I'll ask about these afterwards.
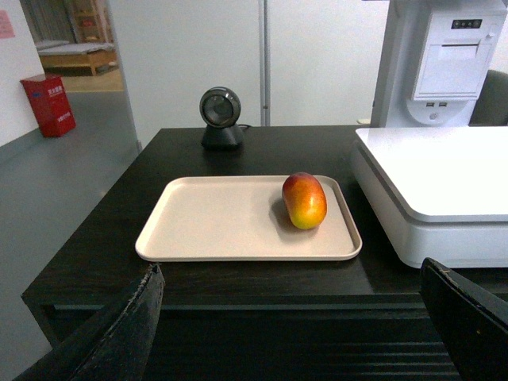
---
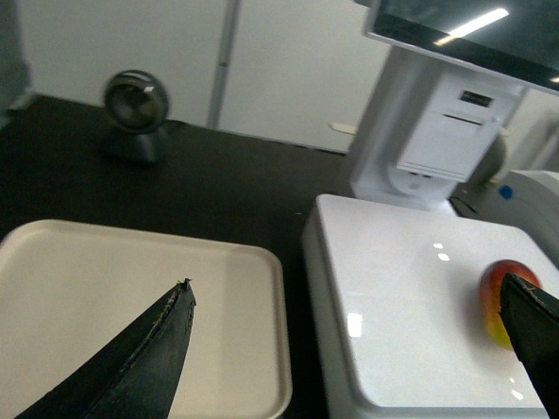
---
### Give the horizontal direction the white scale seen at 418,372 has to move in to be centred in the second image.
left

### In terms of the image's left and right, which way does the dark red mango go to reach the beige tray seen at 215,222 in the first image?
left

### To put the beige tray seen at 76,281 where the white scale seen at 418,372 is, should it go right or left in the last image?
right

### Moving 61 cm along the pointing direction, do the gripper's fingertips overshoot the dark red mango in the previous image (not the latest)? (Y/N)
Y

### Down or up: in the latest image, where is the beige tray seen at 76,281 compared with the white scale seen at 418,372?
up

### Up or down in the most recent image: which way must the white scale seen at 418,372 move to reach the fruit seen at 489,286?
up

